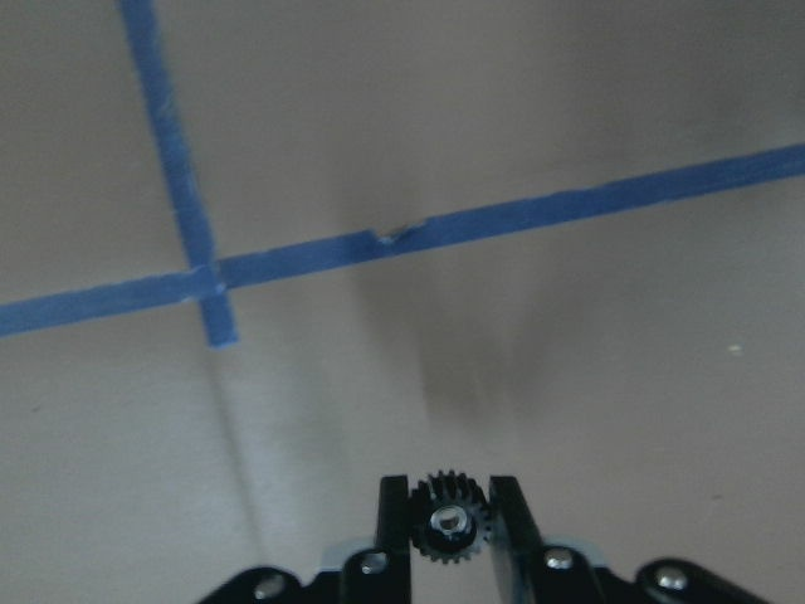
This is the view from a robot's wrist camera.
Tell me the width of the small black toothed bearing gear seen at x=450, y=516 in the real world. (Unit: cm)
1.9 centimeters

